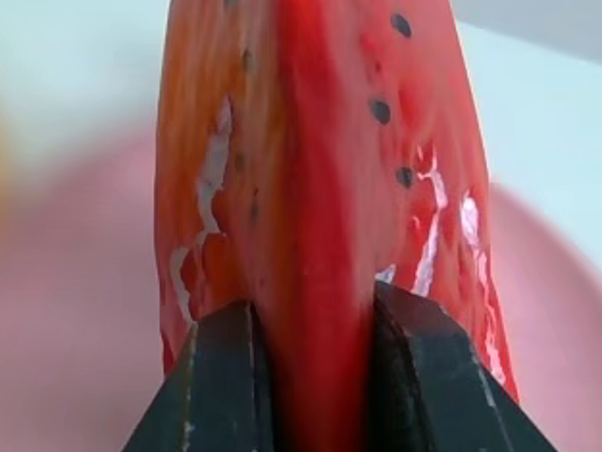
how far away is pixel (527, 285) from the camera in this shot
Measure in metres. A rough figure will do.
The camera is 0.23 m from pixel (527, 285).
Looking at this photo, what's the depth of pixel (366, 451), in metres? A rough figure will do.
About 0.07 m.
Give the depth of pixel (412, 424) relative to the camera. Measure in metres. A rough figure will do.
Somewhere near 0.07 m.
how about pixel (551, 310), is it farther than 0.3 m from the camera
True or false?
False.
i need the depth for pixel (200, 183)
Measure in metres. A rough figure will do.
Roughly 0.11 m.
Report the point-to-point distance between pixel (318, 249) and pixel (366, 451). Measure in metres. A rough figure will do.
roughly 0.02 m
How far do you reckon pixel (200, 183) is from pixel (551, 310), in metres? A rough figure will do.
It's about 0.14 m.
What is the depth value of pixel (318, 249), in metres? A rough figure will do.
It's about 0.07 m away.
